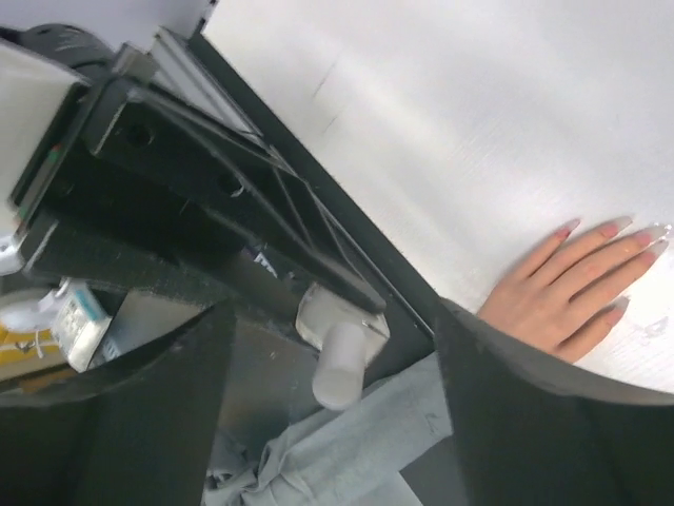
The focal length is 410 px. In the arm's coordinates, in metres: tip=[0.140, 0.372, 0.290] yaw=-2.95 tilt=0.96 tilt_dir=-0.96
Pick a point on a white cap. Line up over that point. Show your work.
White cap: at (340, 371)
Spot straight below the gripper: (349, 302)
Error right in the image: about 0.013 m (measured in the arm's xy plane; from this camera angle, the point appears left of the landing spot)
Error up in the image: about -0.018 m
Image right, in the arm's axes = (cos(yaw), sin(yaw)) = (cos(-2.95), sin(-2.95)) = (-0.982, -0.190)
Image up, in the arm's axes = (-sin(yaw), cos(yaw)) = (0.190, -0.982)
Move = error right * image right + error up * image up = 0.013 * (-0.982, -0.190) + (-0.018) * (0.190, -0.982) = (-0.016, 0.015) m
Goal = tip + move = (0.140, 0.372) + (-0.016, 0.015) = (0.124, 0.387) m
Distance to move = sqrt((-0.016)^2 + 0.015^2) = 0.022 m
Already lined up (within 0.02 m)? 0.022 >= 0.02, so no
